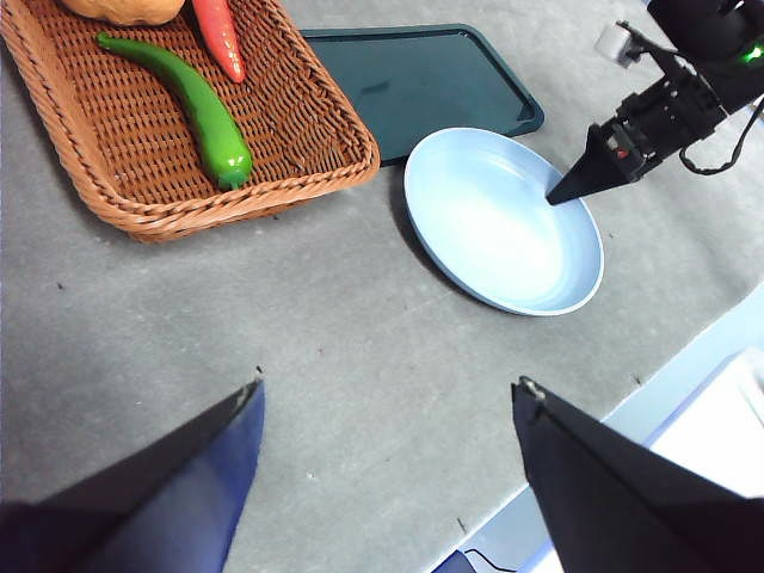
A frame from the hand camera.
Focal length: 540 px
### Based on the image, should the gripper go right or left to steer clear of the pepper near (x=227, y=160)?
right

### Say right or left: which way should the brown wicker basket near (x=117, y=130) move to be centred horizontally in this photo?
right

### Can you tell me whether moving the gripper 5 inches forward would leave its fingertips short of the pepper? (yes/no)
Yes.

